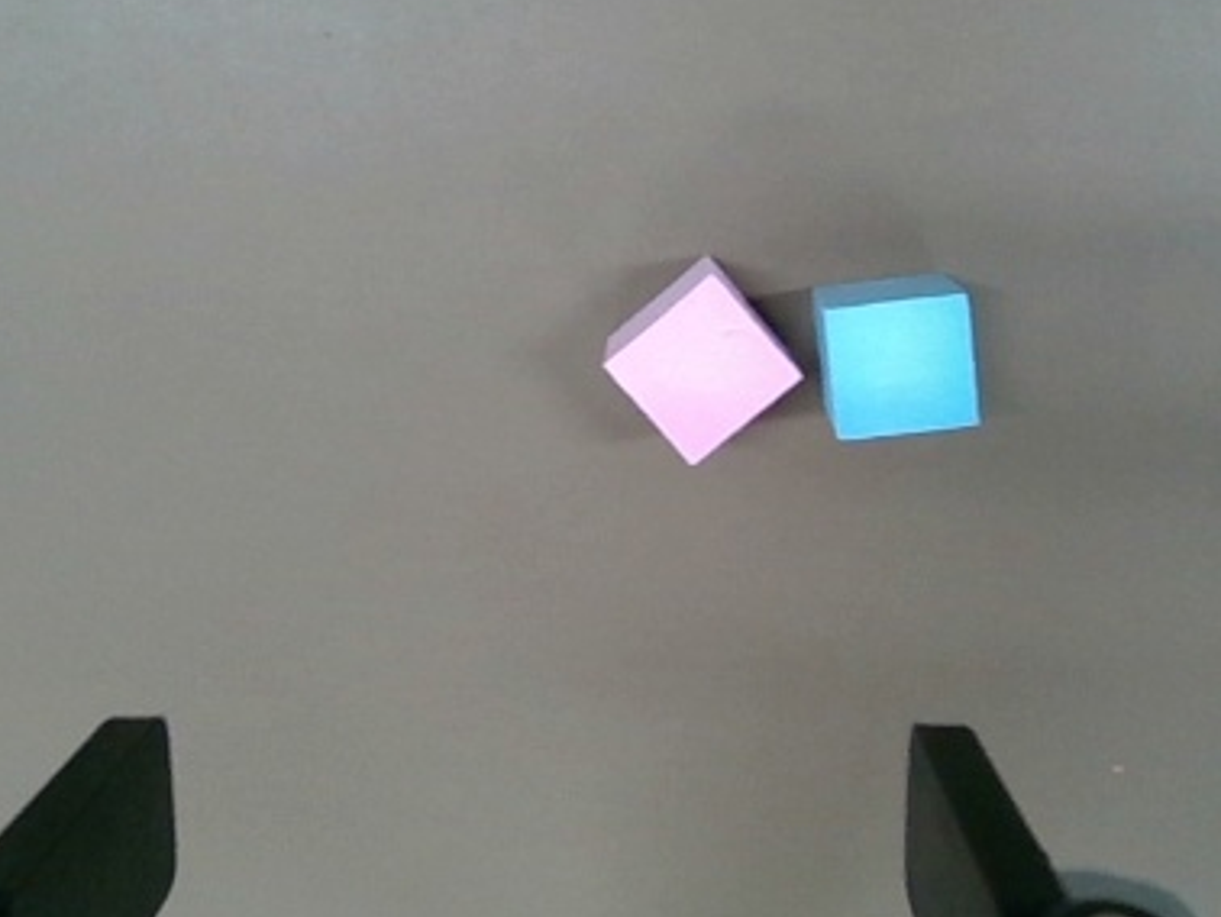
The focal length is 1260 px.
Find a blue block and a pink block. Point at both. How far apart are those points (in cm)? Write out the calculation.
Blue block: at (889, 334), depth ~ 53.6 cm
Pink block: at (696, 360), depth ~ 54.0 cm
Difference across the image ~ 8.3 cm
Depth difference = 54.0 - 53.6 = 0.4 cm
Straight-line distance = sqrt(difference across the image**2 + depth difference**2) = sqrt(8.3**2 + 0.4**2) = 8.3 cm
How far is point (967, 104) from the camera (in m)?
0.575
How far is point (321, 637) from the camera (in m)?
0.634
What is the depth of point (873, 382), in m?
0.540
